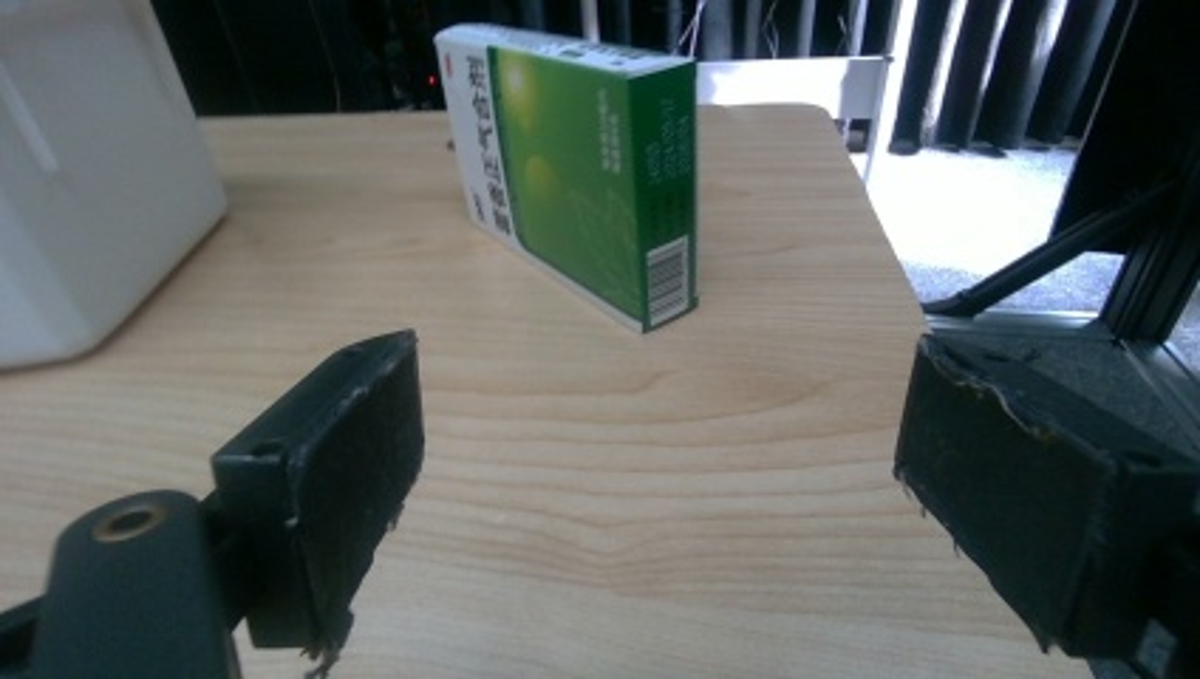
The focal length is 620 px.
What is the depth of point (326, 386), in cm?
7.5
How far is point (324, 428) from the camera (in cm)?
6.6
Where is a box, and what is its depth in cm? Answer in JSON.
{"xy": [573, 108], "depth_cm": 20.6}
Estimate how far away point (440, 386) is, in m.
0.211
